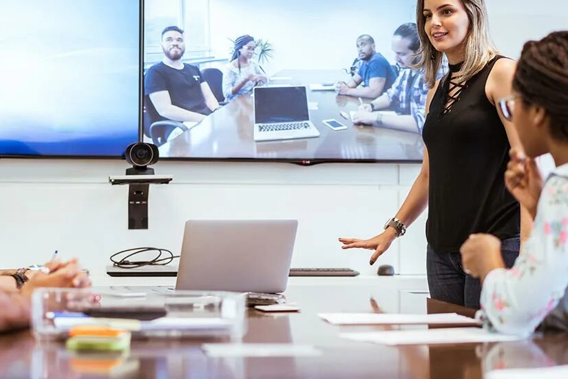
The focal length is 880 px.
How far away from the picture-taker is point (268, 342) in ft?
4.72

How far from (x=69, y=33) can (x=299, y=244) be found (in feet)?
4.69

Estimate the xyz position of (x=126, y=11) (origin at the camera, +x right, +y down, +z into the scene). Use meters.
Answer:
(-0.72, -0.81, 3.99)

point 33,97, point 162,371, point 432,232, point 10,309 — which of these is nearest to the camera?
point 162,371

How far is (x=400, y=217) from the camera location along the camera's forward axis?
2.75m

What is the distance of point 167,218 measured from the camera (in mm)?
4050

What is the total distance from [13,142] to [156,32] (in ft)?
2.68

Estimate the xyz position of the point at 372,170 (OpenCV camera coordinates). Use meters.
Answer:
(0.42, -0.09, 4.19)

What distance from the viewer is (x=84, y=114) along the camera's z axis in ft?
13.1

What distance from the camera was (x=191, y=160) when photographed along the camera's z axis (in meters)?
4.06

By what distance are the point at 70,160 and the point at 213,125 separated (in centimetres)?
68

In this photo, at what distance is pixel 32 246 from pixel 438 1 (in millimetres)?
2277

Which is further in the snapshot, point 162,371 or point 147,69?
point 147,69

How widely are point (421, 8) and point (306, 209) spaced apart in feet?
5.24

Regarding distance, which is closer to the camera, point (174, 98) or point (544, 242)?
point (544, 242)

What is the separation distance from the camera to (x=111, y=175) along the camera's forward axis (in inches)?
160

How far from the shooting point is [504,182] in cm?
241

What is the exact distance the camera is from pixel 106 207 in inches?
158

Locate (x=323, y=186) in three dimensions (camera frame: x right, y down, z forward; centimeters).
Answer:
(19, -1, 414)

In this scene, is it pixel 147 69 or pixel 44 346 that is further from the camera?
pixel 147 69

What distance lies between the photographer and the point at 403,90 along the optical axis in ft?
13.6

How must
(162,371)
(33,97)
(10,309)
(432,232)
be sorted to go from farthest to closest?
(33,97), (432,232), (10,309), (162,371)

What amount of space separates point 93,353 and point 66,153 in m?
2.81
